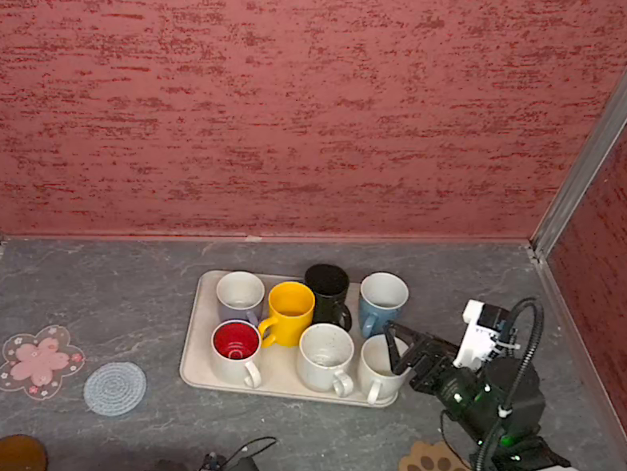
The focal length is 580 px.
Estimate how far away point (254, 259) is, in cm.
120.7
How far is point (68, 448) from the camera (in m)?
0.95
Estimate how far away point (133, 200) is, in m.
1.19
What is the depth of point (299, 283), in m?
1.04
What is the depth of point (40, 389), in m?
1.01
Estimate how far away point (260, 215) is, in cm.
122.2
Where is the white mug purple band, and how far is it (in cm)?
(239, 295), 109.5 cm
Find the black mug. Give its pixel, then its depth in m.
(328, 282), 1.054 m
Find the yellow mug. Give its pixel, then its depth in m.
(292, 303), 1.056 m
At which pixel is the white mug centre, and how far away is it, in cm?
(325, 353), 102.6 cm
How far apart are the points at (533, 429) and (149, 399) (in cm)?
59.9
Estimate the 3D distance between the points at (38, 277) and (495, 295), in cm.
92.2
